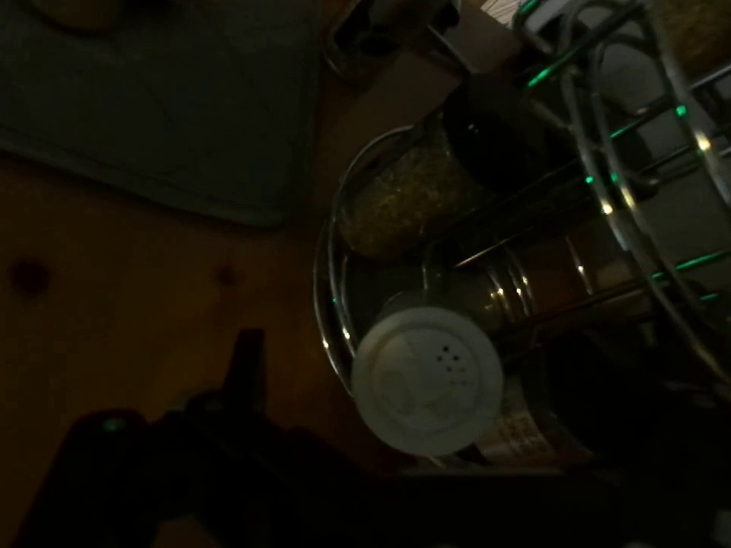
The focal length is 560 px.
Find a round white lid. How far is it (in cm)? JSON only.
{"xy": [427, 381], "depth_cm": 17.4}
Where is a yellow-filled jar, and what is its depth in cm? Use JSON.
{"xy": [405, 201], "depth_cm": 21.5}
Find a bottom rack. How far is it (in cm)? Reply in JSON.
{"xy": [324, 320], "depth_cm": 23.8}
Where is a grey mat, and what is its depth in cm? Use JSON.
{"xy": [187, 129], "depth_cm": 25.2}
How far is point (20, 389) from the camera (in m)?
0.186
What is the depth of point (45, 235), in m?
0.208
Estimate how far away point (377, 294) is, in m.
0.262
